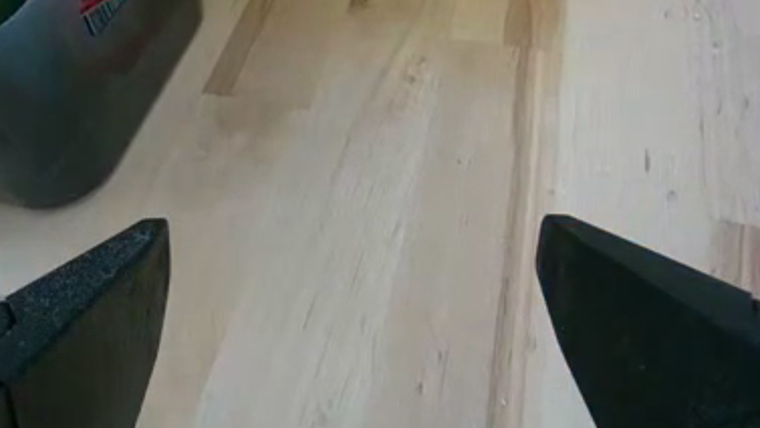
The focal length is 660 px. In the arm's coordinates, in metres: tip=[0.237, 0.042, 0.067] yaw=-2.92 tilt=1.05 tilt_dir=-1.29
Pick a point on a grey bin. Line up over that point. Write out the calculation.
Grey bin: pixel (81, 63)
Spot straight below the gripper: (369, 404)
Gap right in the image ≈ -0.080 m
Gap up in the image ≈ 0.088 m
Image right, in the arm's axes = (cos(yaw), sin(yaw)) = (cos(-2.92), sin(-2.92)) = (-0.976, -0.220)
Image up, in the arm's axes = (-sin(yaw), cos(yaw)) = (0.220, -0.976)
Move = gap right × image right + gap up × image up = -0.080 × (-0.976, -0.220) + 0.088 × (0.220, -0.976) = (0.097, -0.068) m
Goal = tip + move = (0.237, 0.042) + (0.097, -0.068) = (0.334, -0.026) m
Distance to move = √(0.097² + (-0.068)²) = 0.118 m
Lined up before the move (within 0.02 m)? 0.118 ≥ 0.02, so no
